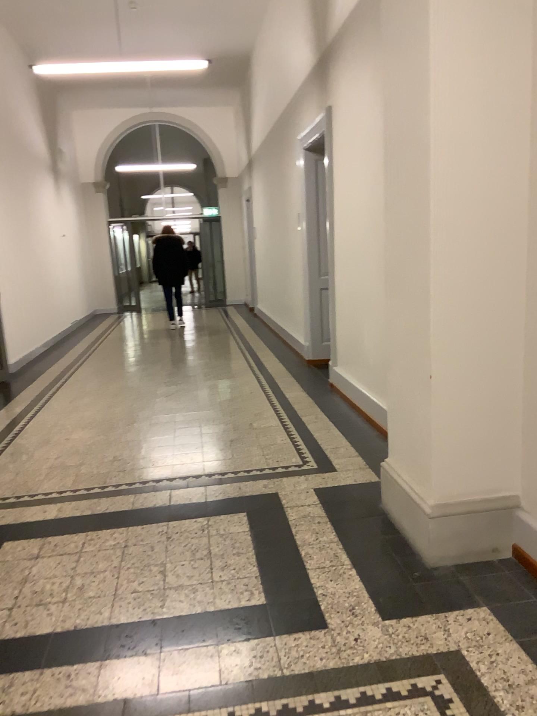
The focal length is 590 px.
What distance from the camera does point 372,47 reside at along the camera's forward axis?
386 centimetres

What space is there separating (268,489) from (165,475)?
0.70m

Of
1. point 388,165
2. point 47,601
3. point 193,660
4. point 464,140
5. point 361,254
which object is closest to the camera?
point 193,660

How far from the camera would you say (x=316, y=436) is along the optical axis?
4.19m

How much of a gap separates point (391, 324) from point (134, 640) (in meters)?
1.71

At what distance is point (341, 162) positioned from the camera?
4.75m

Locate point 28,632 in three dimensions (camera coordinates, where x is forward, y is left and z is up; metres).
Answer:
(2.21, 0.89, -1.05)

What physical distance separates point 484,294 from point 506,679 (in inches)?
53.8

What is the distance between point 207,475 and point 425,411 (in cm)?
162

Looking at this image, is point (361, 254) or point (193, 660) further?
point (361, 254)

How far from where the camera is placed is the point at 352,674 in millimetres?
1901

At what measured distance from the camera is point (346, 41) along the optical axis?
4480 mm

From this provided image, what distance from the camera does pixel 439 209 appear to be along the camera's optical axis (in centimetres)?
228

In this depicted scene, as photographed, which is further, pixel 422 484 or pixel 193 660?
pixel 422 484

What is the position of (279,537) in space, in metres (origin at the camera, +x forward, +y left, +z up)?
(2.82, -0.06, -0.89)

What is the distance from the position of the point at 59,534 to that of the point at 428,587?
1.80 meters

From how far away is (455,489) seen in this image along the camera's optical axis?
251cm

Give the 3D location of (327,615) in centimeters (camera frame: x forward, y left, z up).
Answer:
(220, -22, -99)

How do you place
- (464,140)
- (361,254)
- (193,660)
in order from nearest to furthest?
(193,660)
(464,140)
(361,254)

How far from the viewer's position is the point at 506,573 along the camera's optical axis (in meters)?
2.39

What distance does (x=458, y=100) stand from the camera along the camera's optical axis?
87.9 inches

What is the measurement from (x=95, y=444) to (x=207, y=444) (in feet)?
2.71
